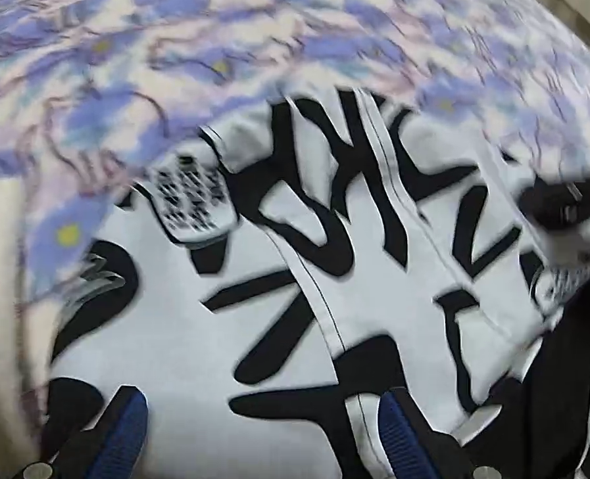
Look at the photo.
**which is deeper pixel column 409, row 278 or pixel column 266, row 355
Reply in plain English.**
Pixel column 409, row 278 is deeper.

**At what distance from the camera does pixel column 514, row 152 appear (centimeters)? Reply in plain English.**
Roughly 25.5 centimetres.

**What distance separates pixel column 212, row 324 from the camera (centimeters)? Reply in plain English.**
14.9 centimetres from the camera.

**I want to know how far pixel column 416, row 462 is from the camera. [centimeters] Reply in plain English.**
Somewhere near 8.1 centimetres.

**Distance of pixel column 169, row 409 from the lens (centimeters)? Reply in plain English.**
It's roughly 12.9 centimetres from the lens.

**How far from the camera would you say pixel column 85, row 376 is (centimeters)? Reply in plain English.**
It's 12.8 centimetres away.

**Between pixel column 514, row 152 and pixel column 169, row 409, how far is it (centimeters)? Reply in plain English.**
Roughly 26.8 centimetres.

